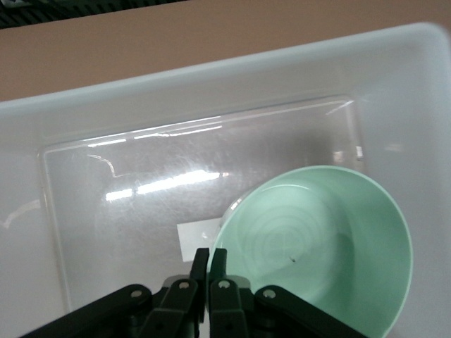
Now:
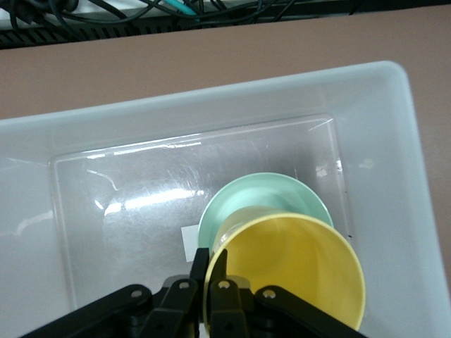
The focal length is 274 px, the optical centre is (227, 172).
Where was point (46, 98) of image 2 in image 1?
[33, 84]
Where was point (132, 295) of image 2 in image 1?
on the gripper
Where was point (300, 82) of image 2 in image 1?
[305, 55]
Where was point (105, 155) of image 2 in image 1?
[96, 145]
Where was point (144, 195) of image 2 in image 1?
[137, 188]
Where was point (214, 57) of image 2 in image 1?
[214, 31]
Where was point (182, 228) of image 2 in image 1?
[178, 225]
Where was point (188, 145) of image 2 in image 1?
[184, 133]
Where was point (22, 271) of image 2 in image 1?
[15, 266]
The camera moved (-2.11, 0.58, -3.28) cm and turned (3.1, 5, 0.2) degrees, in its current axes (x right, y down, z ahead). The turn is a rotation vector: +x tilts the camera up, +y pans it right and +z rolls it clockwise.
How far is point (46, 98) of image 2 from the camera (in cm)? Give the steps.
Match in image 1: (33, 84)
Lens distortion: small
With the camera's turn undone = (33, 84) rotated by (-3.1, -5, -0.2) degrees = (-2, 95)
Parallax in x = -2 - 46 = -48 px
Pixels from centre = -2 - 227 = -229 px
Depth = (focal length × move right - pixels from centre × move ahead) / parallax = (274 × (-2.11) - (-229) × (-3.28)) / (-48) = (-578.14 - 751.12) / (-48) = -1329.26 / (-48) = 27.7 cm
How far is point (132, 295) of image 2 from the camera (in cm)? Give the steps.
Match in image 1: it moves with the camera, so can't triangulate
Depth by eye ≈ 10.8 cm
